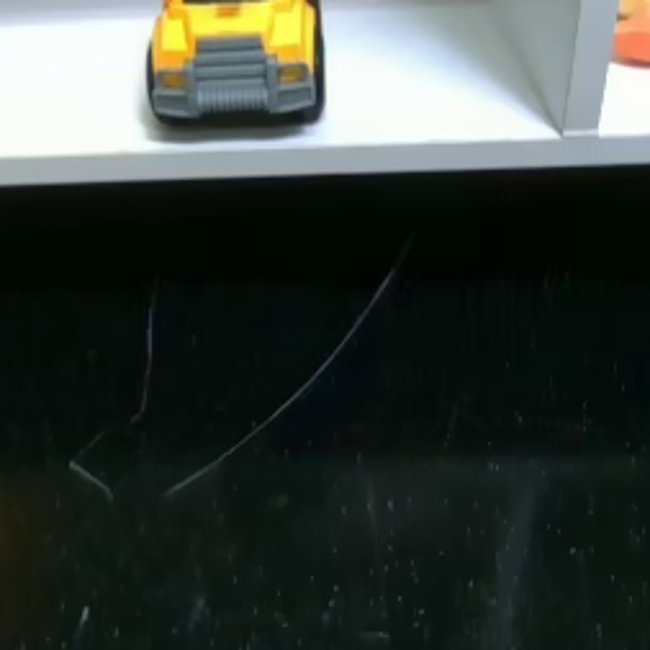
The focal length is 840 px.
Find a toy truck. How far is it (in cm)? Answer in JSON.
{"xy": [235, 55], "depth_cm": 27.4}
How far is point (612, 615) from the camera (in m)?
0.24
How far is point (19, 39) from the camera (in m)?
0.39
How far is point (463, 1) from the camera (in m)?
0.40
